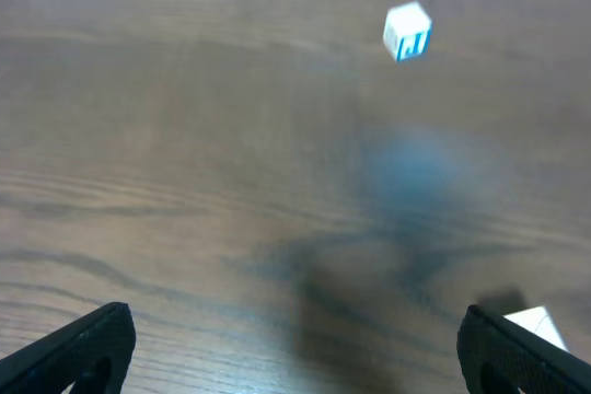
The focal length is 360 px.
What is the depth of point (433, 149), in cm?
29.0
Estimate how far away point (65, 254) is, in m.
0.277
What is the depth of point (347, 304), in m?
0.244
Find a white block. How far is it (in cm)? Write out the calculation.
Pixel: (407, 23)
Opposite edges: (384, 31), (430, 31)
Apparent span = 430 - 384 = 46 px
True span ~ 4.0 cm
Distance from the camera = focal length * true span / apparent span = 360 * 4.0 / 46 = 31.3 cm
